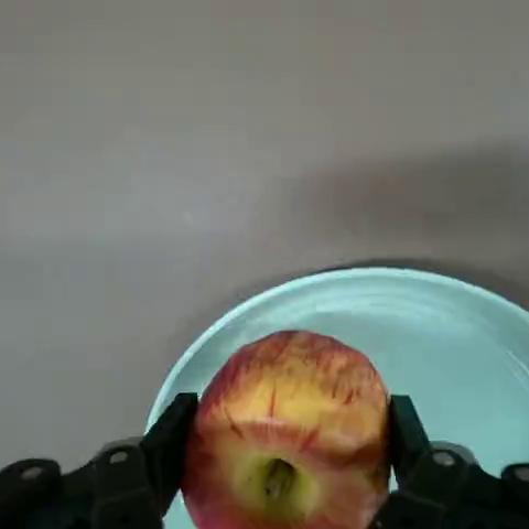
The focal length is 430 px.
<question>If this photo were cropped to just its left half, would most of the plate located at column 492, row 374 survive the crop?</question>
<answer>No.</answer>
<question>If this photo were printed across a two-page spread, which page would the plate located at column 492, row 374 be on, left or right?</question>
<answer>Right.</answer>
